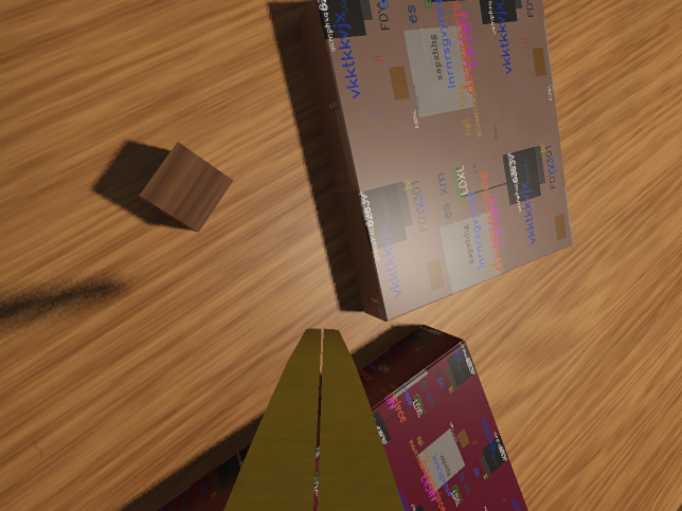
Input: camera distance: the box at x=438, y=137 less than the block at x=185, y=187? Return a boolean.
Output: False
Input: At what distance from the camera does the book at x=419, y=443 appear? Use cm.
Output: 22
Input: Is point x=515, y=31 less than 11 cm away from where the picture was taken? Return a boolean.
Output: False
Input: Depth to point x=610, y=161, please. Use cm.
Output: 32
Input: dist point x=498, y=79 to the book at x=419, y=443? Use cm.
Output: 20
